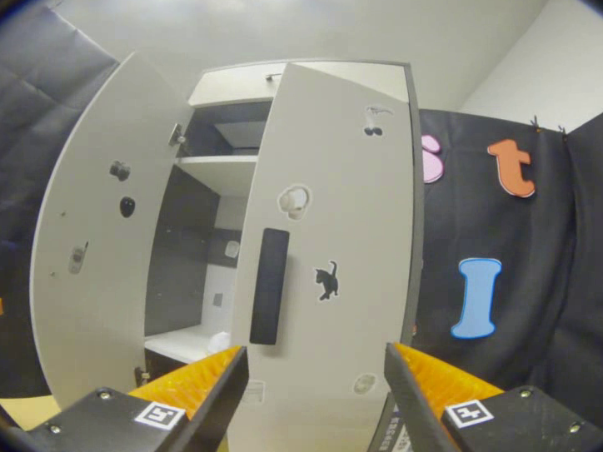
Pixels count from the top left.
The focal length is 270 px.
Between pixel column 294, row 38 and pixel column 191, row 135, the one more in the foreground is pixel column 191, row 135.
Looking at pixel column 174, row 142 and pixel column 388, row 409, what sits nearer the lens is pixel column 388, row 409.
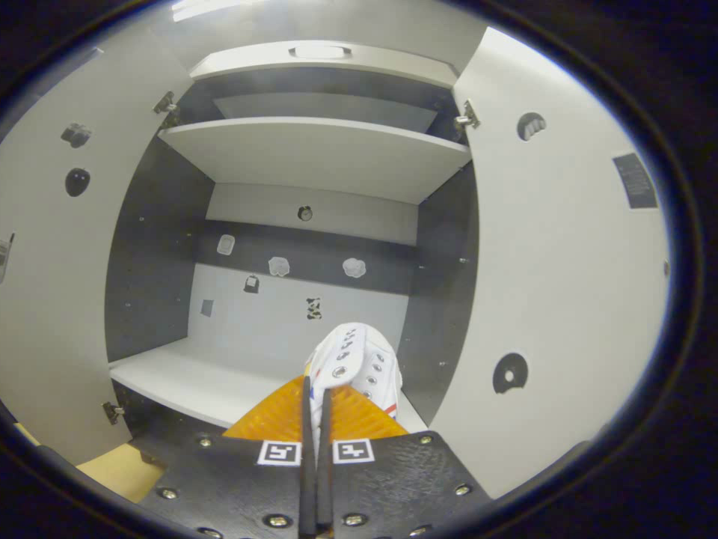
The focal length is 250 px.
Between pixel column 469, row 331 and pixel column 265, row 184, the one more in the foreground is pixel column 469, row 331.
Looking at pixel column 459, row 302 and pixel column 412, row 224, what sits nearer the lens is pixel column 459, row 302.
